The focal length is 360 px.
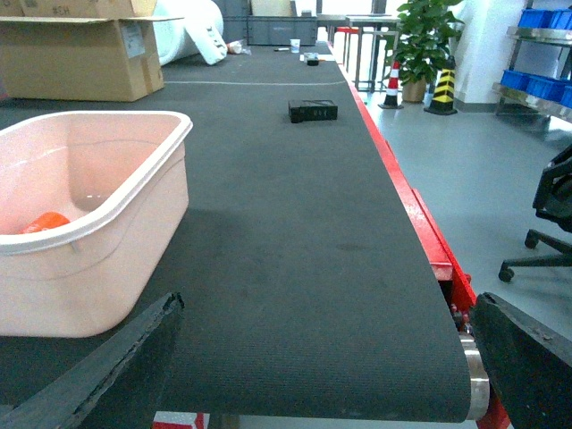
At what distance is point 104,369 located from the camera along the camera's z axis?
7.1cm

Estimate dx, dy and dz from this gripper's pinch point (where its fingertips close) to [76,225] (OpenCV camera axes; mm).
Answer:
(-169, -21, 164)

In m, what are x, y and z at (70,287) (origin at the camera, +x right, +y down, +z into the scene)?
(-0.187, 0.054, 0.300)

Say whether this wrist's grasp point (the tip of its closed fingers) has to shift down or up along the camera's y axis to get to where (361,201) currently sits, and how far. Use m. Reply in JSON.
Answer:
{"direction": "up", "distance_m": 0.059}

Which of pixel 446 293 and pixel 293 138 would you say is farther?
pixel 293 138

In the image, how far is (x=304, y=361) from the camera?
1.137ft

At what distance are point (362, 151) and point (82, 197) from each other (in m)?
0.569

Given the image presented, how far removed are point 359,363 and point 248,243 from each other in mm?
227

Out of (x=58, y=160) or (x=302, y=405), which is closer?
(x=302, y=405)

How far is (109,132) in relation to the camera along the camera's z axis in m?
0.529

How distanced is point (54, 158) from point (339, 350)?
0.483 m

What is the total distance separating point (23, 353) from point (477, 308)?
16.43 inches

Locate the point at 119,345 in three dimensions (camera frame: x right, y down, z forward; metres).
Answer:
(-0.038, 0.027, 0.078)

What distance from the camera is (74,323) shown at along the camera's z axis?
32.7 centimetres

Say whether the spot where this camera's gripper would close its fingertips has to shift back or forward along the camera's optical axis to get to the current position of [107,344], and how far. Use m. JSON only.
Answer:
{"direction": "back", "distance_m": 0.022}

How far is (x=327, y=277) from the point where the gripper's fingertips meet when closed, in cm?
34.1

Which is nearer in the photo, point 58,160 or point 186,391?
point 186,391

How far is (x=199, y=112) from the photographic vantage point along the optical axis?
1097mm

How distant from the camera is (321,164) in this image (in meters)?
0.750

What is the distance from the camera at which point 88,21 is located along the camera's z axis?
3.285 feet

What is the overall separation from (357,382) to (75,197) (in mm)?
497

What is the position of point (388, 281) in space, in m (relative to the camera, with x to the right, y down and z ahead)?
(0.117, 0.071, 0.433)

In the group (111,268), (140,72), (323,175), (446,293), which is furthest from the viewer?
(140,72)

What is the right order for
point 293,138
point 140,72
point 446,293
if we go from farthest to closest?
1. point 140,72
2. point 293,138
3. point 446,293

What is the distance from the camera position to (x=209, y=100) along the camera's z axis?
124.2 cm

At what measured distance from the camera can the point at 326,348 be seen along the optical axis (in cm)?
35.5

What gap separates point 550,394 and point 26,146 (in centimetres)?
59.6
